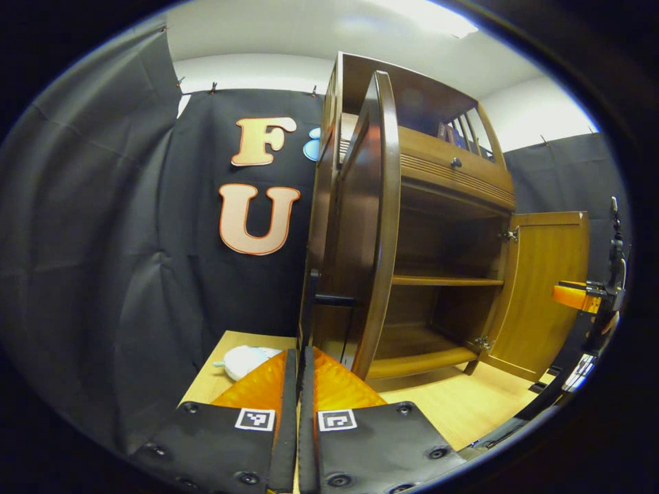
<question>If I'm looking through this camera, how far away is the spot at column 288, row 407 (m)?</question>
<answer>0.06 meters</answer>
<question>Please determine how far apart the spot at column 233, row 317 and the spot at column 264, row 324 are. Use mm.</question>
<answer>150 millimeters</answer>
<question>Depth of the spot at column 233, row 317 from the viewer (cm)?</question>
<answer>89 centimeters</answer>
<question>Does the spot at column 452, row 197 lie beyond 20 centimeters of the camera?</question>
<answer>Yep</answer>
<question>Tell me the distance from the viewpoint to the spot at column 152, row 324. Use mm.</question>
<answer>599 millimeters</answer>
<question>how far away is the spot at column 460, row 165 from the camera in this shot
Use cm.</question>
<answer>44 centimeters</answer>
